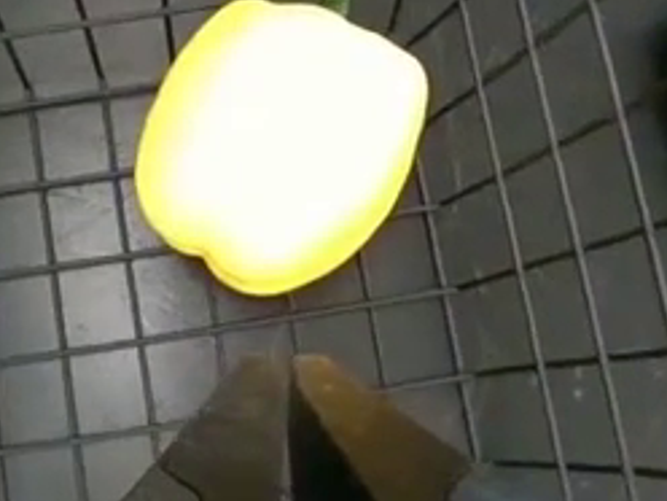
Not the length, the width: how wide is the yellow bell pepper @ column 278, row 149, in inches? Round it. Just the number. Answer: 3
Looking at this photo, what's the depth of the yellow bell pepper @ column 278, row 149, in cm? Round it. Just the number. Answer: 23
